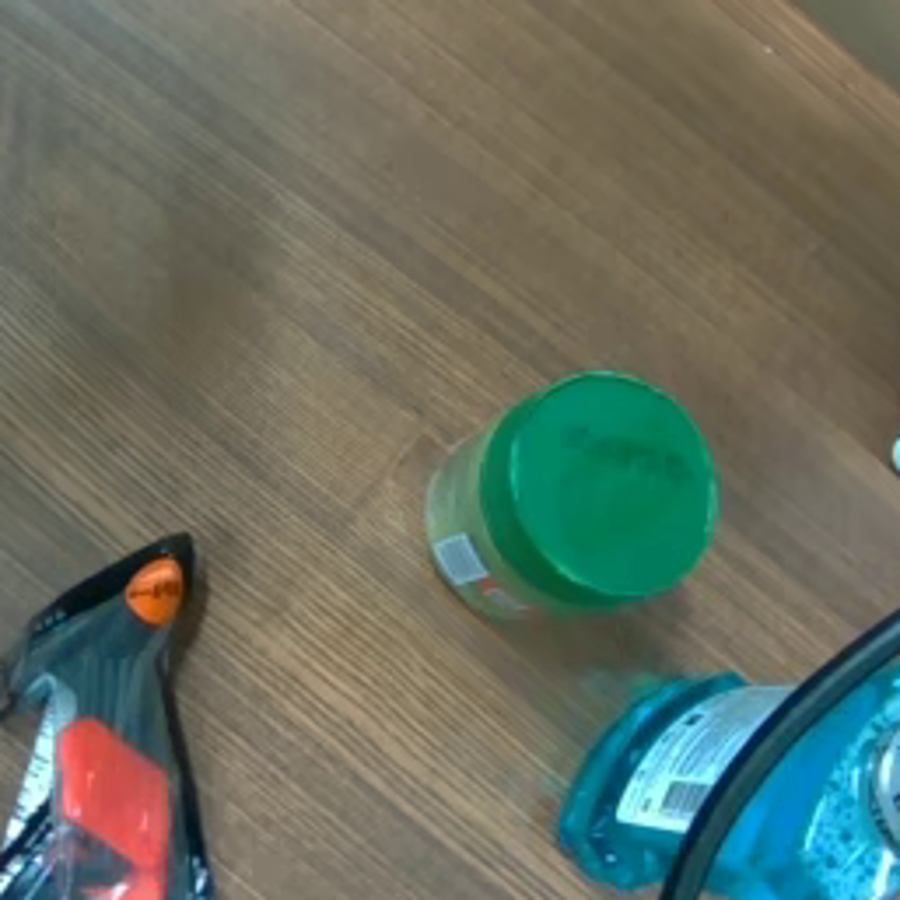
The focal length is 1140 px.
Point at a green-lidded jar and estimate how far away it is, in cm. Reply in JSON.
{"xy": [576, 495], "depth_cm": 32.1}
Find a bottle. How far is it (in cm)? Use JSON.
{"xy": [856, 824], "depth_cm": 25.7}
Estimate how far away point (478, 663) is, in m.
0.38
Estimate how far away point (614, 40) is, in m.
0.50
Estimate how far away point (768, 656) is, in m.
0.41
